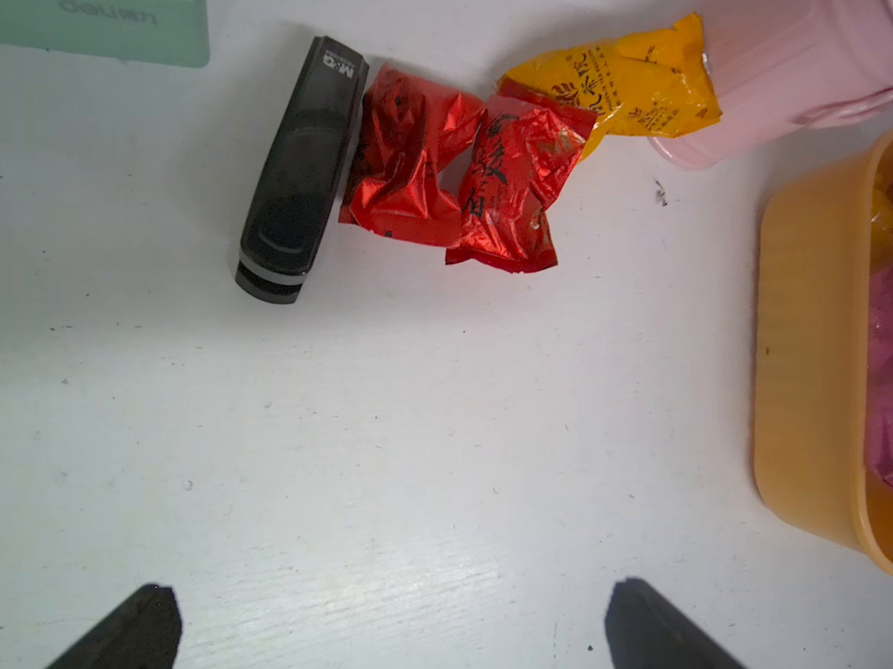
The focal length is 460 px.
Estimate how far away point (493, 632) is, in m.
0.245
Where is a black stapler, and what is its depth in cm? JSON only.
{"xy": [300, 175], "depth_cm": 17.8}
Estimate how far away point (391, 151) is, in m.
0.202
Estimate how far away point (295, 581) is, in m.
0.213
